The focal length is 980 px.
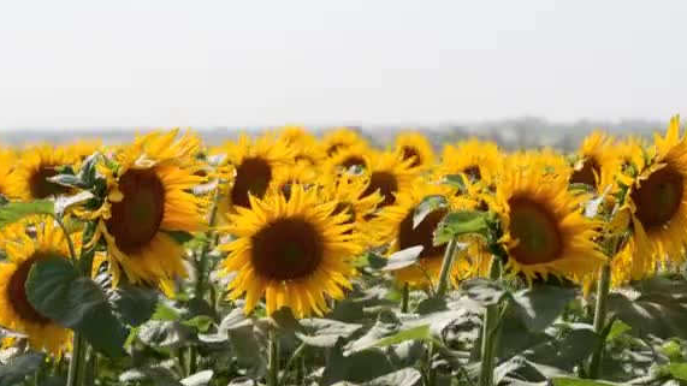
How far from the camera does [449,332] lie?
3.55 metres

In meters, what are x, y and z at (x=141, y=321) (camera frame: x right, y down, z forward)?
(-0.52, 0.33, 2.52)

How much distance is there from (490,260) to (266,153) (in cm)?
228

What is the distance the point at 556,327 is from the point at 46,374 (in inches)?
93.2

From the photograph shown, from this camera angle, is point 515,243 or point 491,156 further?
point 491,156

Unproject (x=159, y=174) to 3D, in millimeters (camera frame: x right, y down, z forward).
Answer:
(-539, -53, 2861)

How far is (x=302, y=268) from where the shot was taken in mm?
3514

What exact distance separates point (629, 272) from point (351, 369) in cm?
98

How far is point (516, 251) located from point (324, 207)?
1005mm

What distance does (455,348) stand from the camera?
13.9 ft

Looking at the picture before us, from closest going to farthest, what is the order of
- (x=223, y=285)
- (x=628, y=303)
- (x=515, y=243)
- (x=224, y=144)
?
1. (x=515, y=243)
2. (x=628, y=303)
3. (x=223, y=285)
4. (x=224, y=144)

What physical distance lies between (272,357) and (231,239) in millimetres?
510

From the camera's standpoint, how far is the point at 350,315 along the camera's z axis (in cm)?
350

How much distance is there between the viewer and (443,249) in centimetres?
413

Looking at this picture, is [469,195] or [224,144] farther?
[224,144]

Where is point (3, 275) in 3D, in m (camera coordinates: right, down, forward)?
(-1.15, 0.28, 3.29)

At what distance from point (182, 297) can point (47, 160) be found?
1563 millimetres

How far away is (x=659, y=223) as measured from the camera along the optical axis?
10.7ft

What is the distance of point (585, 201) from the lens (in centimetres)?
292

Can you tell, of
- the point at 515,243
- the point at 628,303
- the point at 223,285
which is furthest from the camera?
the point at 223,285

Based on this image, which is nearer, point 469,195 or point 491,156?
point 469,195

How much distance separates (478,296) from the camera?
2550 millimetres

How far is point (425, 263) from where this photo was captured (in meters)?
4.13
